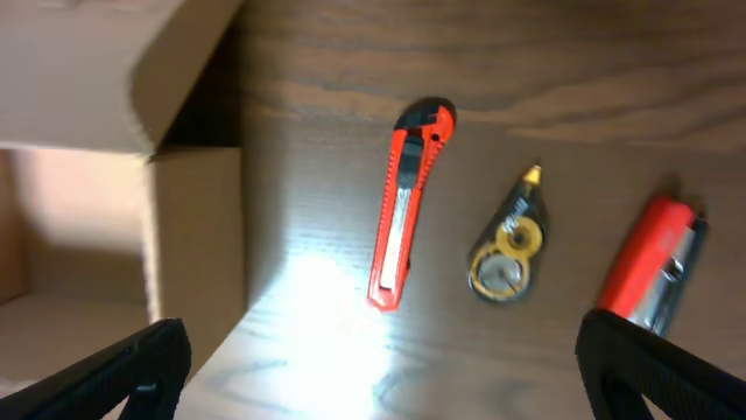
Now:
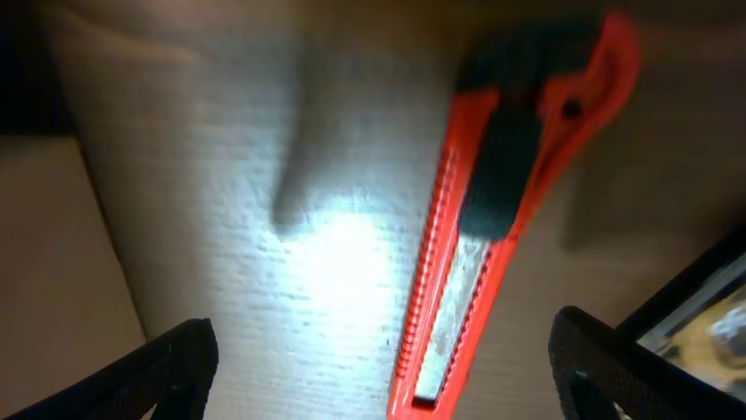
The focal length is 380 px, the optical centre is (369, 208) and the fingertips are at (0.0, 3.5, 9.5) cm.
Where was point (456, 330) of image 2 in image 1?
[399, 241]
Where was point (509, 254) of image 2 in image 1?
[420, 197]
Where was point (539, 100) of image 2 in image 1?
[421, 133]
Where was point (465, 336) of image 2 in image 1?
[403, 243]
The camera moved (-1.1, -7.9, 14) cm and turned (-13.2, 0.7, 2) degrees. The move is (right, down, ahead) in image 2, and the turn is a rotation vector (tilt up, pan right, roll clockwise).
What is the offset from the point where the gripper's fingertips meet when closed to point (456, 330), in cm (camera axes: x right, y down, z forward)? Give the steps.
In image 1: (399, 241)
Lens distortion: small
Without the rotation = (399, 241) rotated by (13.2, -0.7, -2) degrees = (394, 152)
Disparity in y = 152 − 330 = -178 px
Pixels from centre = 152 − 208 = -56 px
Depth = (focal length × move down − pixels from centre × move ahead) ÷ disparity = (380 × (-7.9) − (-56) × 14) ÷ (-178) = (-3002 − (-784)) ÷ (-178) = -2218 ÷ (-178) = 12.5 cm
Right of the camera = (x − centre x) × depth ÷ focal length = (456 − 369) × 12.5 ÷ 380 = 2.9 cm
Down from the camera = (y − centre y) × depth ÷ focal length = (330 − 208) × 12.5 ÷ 380 = 4.0 cm
Offset = (right, down, depth) − fingertips = (2.9, 4.0, 12.5) − (0.0, 3.5, 9.5) = (2.9, 0.5, 3.0) cm
Between the fingers? no
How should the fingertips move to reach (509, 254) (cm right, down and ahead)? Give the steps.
In image 1: (420, 197)
Lens distortion: small
Without the rotation = (420, 197) rotated by (13.2, -0.7, -2) degrees = (415, 106)
Disparity in y = 106 − 254 = -148 px
Pixels from centre = 106 − 208 = -102 px
Depth = (focal length × move down − pixels from centre × move ahead) ÷ disparity = (380 × (-7.9) − (-102) × 14) ÷ (-148) = (-3002 − (-1428)) ÷ (-148) = -1574 ÷ (-148) = 10.6 cm
Right of the camera = (x − centre x) × depth ÷ focal length = (509 − 369) × 10.6 ÷ 380 = 3.9 cm
Down from the camera = (y − centre y) × depth ÷ focal length = (254 − 208) × 10.6 ÷ 380 = 1.3 cm
Offset = (right, down, depth) − fingertips = (3.9, 1.3, 10.6) − (0.0, 3.5, 9.5) = (3.9, -2.2, 1.1) cm
Between the fingers? no
